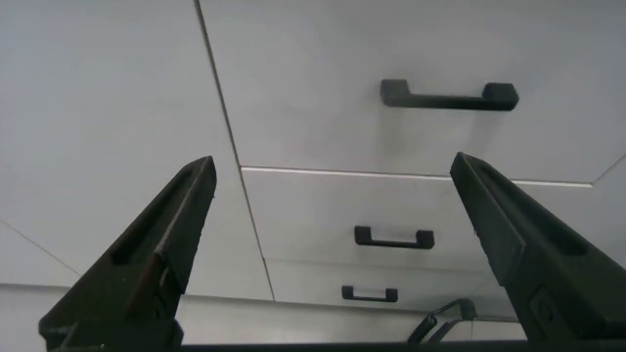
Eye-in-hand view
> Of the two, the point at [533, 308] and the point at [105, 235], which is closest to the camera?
The point at [533, 308].
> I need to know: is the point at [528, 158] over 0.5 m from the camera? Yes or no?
No
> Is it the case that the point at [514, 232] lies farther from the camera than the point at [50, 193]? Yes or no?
No
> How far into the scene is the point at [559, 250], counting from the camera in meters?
It's about 0.081 m away.
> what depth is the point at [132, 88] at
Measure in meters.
The depth is 0.262 m.
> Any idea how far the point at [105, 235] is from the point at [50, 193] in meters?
They're about 0.103 m apart.
